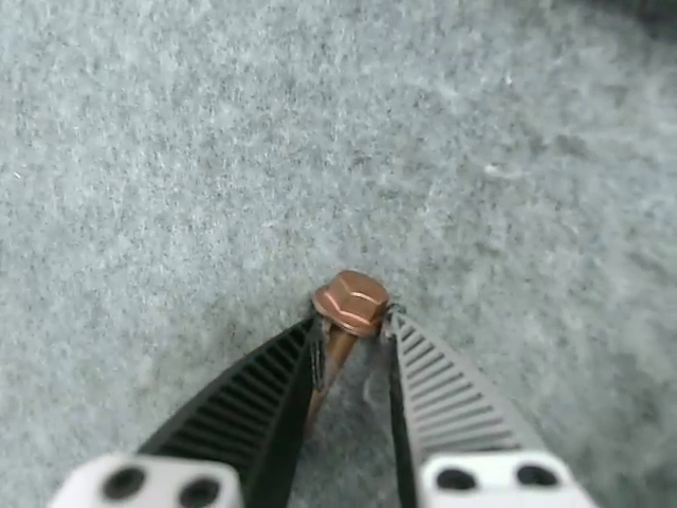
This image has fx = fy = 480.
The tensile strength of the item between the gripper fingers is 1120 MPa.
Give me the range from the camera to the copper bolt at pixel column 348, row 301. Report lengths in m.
0.117
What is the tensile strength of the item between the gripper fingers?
The tensile strength of the item is 1120 MPa.
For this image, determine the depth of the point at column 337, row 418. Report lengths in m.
0.137
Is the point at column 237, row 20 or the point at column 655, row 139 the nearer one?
point at column 655, row 139
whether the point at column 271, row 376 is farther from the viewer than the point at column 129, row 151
nope
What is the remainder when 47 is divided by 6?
The remainder is 5.
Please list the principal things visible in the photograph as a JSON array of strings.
["copper-coloured bolt", "two ribbed gripper fingers", "two white gripper mounts", "grey surface"]
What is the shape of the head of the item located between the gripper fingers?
The head is hexagonal, with a round flange at its base.
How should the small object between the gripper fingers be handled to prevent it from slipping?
It should be gripped firmly along its shank, just beneath the head, and lifted slowly.
